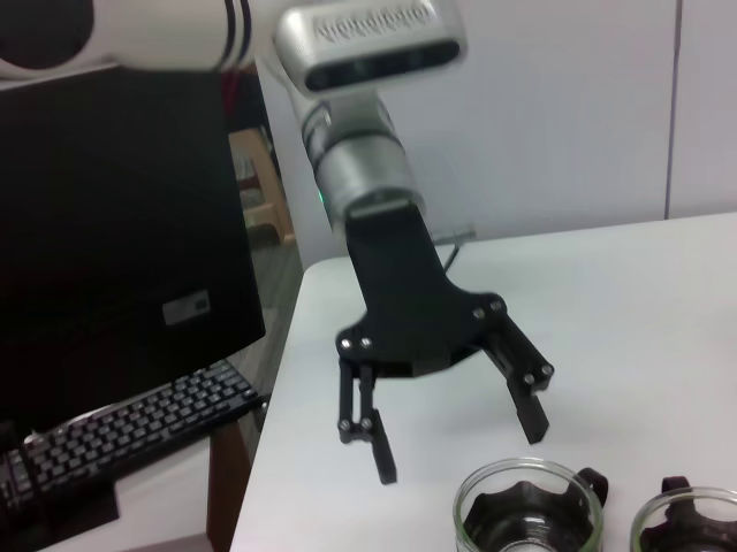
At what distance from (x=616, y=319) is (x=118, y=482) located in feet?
1.853

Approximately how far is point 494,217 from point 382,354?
1.452 feet

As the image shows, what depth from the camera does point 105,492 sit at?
77.3 cm

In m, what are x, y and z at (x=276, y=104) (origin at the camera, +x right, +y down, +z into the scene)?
(-0.104, -0.186, 0.740)

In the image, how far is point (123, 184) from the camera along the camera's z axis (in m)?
0.646

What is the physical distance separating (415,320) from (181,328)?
1.535ft

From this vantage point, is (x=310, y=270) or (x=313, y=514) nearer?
(x=313, y=514)

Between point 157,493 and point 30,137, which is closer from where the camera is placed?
point 30,137

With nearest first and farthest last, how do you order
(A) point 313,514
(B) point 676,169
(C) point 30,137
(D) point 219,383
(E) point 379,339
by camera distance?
(E) point 379,339, (A) point 313,514, (C) point 30,137, (B) point 676,169, (D) point 219,383

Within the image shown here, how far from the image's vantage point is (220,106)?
2.166ft

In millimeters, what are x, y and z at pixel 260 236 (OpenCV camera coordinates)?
(-402, -154, 2448)

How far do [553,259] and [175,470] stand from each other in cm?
47.5

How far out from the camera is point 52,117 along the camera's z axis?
0.588 m

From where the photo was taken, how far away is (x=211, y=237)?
0.723 m

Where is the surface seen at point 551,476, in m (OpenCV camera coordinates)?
(0.096, 0.108, 0.386)

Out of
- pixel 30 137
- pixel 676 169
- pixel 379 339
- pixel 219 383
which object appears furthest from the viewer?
pixel 219 383

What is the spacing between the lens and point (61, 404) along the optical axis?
2.430 feet

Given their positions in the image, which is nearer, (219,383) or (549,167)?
(549,167)

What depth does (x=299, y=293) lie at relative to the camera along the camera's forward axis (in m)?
0.692

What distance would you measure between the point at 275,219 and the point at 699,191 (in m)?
1.832

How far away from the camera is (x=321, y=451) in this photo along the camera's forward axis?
0.493 meters

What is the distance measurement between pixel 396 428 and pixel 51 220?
36.9cm

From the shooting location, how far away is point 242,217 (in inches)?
29.01
